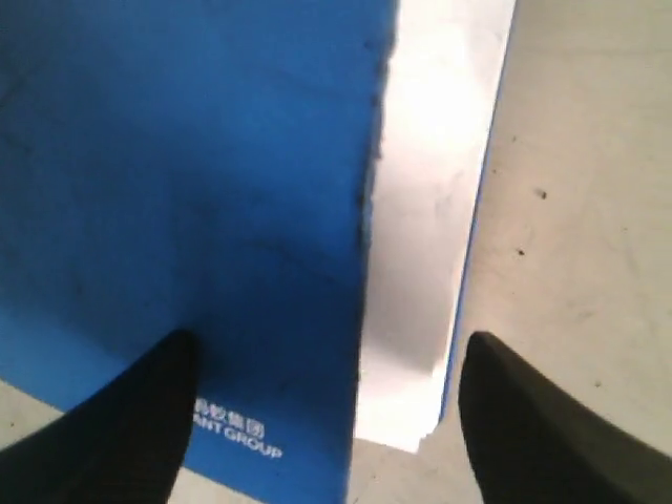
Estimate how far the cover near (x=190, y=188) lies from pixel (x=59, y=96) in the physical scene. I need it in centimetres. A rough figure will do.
The distance is about 4 centimetres.
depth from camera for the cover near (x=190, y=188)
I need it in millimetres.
The depth is 111 millimetres.
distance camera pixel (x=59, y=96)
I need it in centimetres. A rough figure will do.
About 11 centimetres.
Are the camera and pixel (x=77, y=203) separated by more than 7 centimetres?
yes
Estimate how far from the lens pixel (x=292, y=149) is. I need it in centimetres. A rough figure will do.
Pixel (x=292, y=149) sits about 10 centimetres away.
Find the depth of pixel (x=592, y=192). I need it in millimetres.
That's 129 millimetres.
